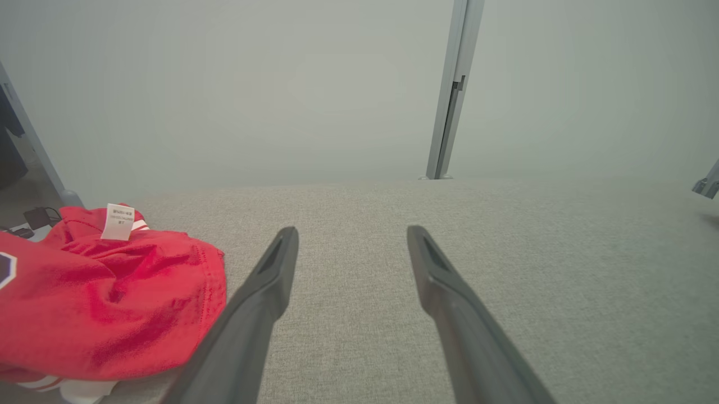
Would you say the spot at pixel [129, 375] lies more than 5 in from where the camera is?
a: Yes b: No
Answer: a
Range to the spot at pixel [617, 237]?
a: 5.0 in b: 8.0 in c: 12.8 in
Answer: c
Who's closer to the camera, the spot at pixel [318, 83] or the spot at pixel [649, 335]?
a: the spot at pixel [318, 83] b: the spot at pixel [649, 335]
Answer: b
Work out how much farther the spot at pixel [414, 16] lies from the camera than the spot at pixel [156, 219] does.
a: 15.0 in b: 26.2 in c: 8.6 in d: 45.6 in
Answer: c
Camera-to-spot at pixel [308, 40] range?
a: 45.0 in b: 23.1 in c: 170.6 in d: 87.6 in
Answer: b
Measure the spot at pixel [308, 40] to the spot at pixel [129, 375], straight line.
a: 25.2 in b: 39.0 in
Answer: a
